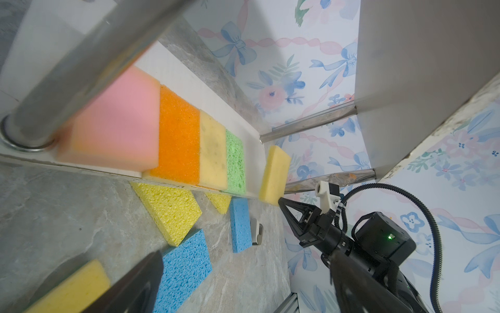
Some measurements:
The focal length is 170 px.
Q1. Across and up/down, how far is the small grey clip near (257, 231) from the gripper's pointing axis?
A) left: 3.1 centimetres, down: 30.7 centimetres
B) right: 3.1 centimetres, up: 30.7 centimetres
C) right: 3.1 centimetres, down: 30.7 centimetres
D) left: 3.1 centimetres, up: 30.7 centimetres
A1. C) right: 3.1 centimetres, down: 30.7 centimetres

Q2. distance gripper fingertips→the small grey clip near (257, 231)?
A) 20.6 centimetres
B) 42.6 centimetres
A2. B) 42.6 centimetres

